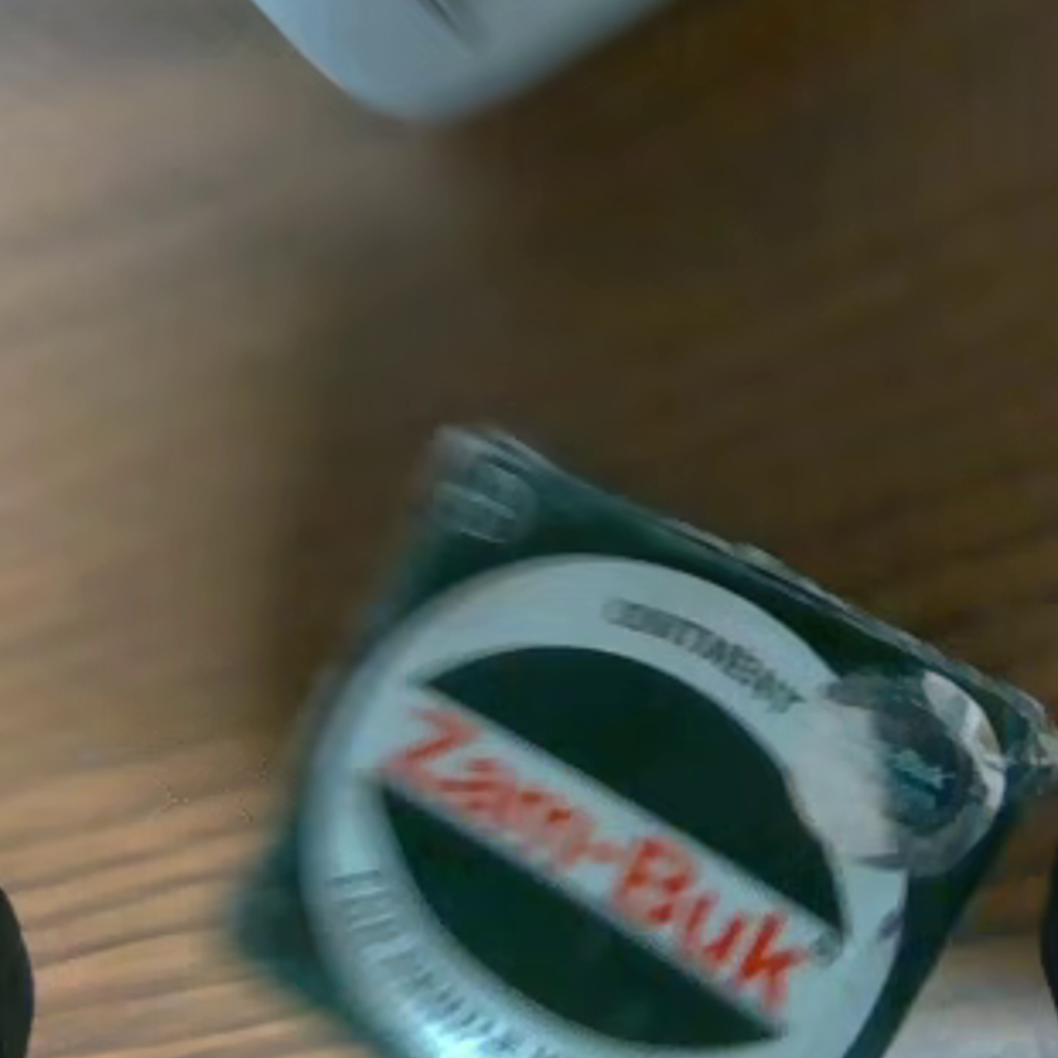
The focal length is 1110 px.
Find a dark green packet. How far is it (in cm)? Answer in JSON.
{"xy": [663, 796], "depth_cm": 10.5}
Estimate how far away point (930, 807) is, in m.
0.10
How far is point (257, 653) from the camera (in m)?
0.14
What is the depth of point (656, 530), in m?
0.11
